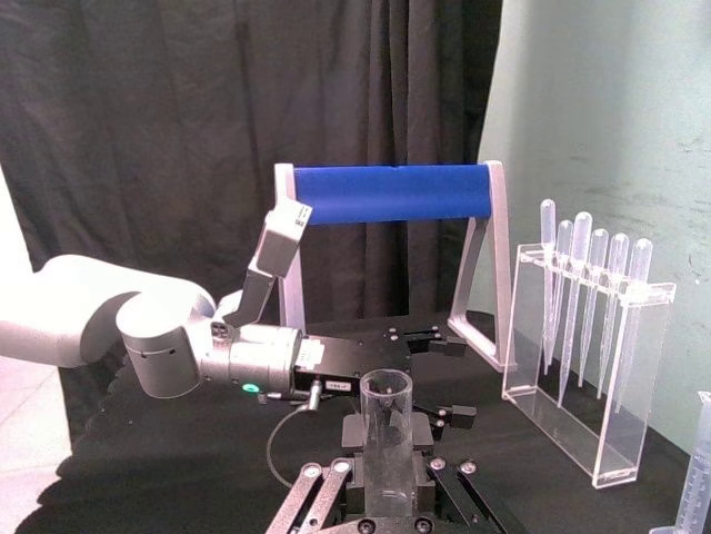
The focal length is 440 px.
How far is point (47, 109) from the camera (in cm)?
111.4
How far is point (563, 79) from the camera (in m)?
0.972
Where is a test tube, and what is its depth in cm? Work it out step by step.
Pixel: (386, 388)
Opposite edges: (363, 443), (411, 442)
Size in pixels = √((411 - 363)² + (443 - 442)²) = 48 px
Real size ≈ 1.6 cm
Depth = focal length × real size / size in pixels = 440 × 1.6 / 48 = 14.7 cm
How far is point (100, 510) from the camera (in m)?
0.373
